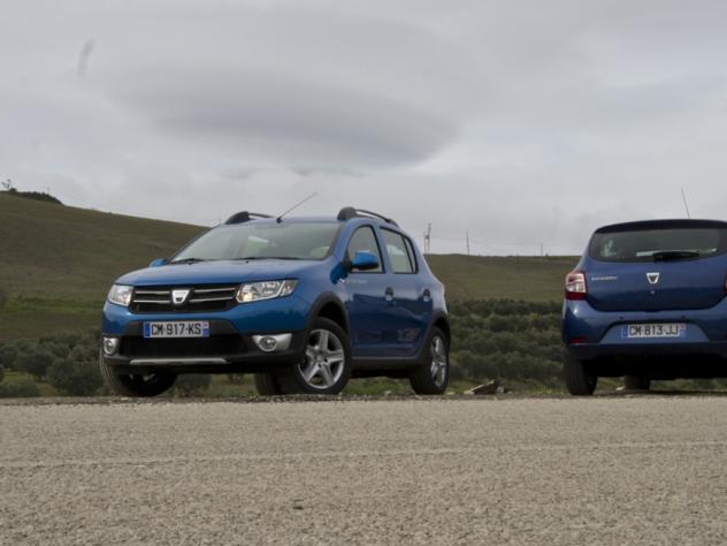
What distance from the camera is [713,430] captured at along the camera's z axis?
764cm

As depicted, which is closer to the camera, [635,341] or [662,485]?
[662,485]

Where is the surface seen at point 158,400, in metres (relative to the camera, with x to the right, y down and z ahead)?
(-1.73, 1.07, 10.78)

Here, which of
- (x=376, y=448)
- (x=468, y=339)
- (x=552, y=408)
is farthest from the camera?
(x=468, y=339)

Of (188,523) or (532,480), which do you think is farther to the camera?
(532,480)

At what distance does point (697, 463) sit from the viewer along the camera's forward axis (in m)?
5.99

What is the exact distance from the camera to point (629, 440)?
6989mm

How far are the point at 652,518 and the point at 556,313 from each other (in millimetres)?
53378

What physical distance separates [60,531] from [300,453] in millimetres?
2236

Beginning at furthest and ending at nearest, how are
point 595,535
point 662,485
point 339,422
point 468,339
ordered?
point 468,339
point 339,422
point 662,485
point 595,535

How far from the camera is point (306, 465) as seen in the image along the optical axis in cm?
588

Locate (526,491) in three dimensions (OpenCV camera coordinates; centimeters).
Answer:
(65, 87, 507)

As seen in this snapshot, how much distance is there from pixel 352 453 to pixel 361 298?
5627 mm

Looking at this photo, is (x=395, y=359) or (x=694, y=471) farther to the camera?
(x=395, y=359)

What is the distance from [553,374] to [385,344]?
1533 centimetres

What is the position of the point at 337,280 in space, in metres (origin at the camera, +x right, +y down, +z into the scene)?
(-0.23, 0.07, 11.55)

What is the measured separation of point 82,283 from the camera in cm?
6783

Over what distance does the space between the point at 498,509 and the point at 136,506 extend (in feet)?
4.41

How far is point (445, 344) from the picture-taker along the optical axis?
46.2 feet

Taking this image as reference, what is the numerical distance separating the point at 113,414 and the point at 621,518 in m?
5.34

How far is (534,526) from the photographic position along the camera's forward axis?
4299 mm

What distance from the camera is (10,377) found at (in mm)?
26579

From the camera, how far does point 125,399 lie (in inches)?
444
